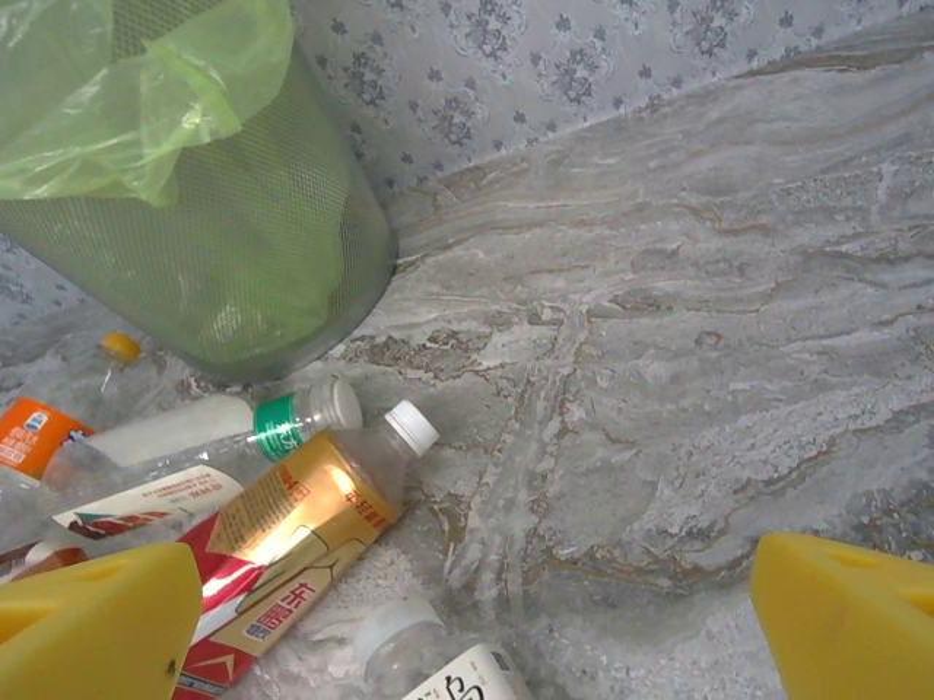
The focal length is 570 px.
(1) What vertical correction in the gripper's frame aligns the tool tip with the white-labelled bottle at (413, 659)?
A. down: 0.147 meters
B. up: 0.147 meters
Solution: A
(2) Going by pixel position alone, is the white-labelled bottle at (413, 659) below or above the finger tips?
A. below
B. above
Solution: A
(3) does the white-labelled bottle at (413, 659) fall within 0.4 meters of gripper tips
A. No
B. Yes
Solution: B
